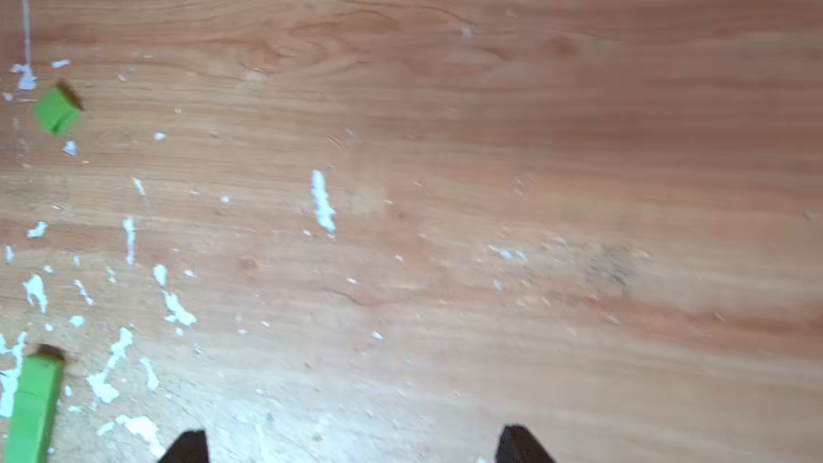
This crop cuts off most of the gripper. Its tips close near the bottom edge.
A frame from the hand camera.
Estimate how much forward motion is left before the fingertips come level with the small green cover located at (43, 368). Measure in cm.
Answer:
About 11.7 centimeters, forward only.
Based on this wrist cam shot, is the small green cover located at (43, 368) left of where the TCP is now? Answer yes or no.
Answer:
yes
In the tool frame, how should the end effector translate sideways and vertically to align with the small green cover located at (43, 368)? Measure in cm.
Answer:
Move 16.2 centimeters to the left and 10.3 centimeters down.
